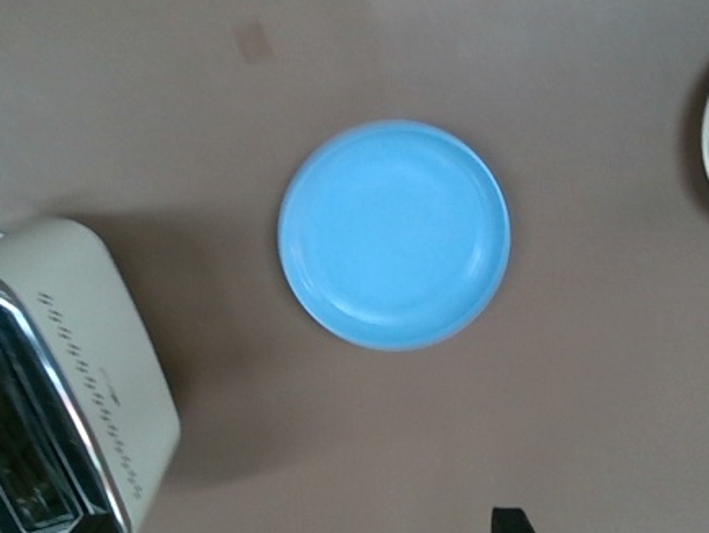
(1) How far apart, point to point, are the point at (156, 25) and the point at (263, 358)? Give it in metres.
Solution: Best guess: 0.304m.
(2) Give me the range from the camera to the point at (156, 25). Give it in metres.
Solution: Close to 0.518m.
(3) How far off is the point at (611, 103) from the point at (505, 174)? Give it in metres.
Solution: Roughly 0.108m.
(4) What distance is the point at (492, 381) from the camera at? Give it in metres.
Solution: Close to 0.614m.
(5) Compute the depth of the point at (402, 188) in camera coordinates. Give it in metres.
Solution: I'd estimate 0.553m.
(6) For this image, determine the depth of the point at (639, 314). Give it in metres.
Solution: I'd estimate 0.603m.
